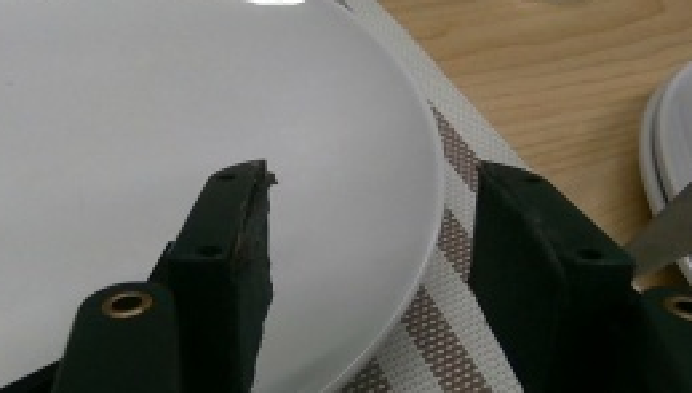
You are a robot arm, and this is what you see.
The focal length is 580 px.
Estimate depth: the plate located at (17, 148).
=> roughly 16.1 centimeters
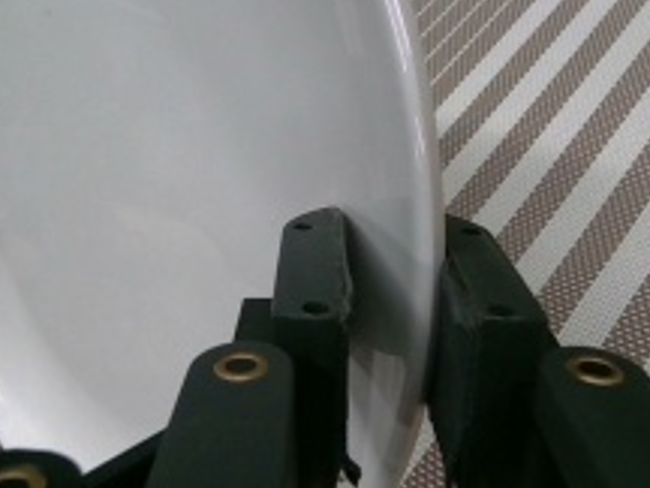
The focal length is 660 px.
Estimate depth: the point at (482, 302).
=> roughly 7.6 centimeters
